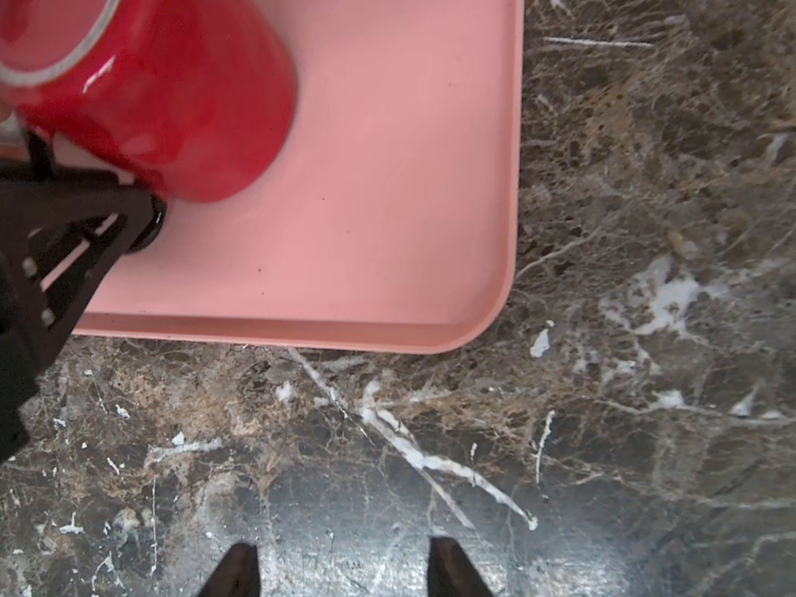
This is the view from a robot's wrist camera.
**Coming at the mug from the side nearest the gripper: is that from the right or left in the image?**
Right.

**With the picture turned half a revolution, where would the mug lie relative to the gripper, right or left?**
Right.

